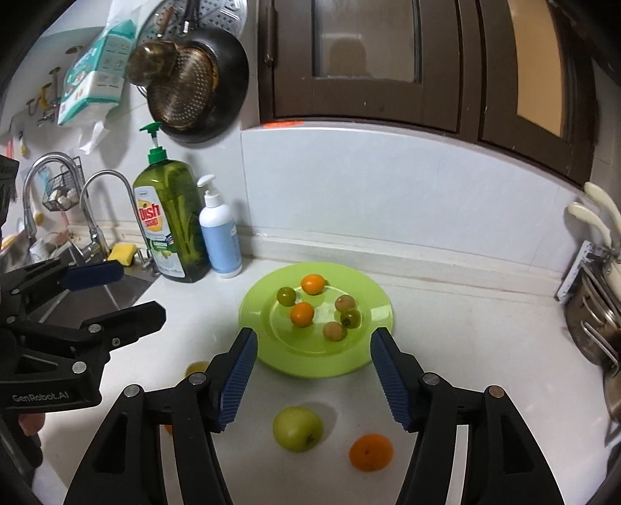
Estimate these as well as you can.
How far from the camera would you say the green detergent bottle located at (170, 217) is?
327 mm.

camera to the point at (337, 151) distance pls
336 mm.

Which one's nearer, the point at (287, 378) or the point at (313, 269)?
The point at (287, 378).

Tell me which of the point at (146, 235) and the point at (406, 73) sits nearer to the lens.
The point at (406, 73).

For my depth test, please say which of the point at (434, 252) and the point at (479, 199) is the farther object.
The point at (434, 252).

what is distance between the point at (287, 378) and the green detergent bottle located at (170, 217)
297 mm.

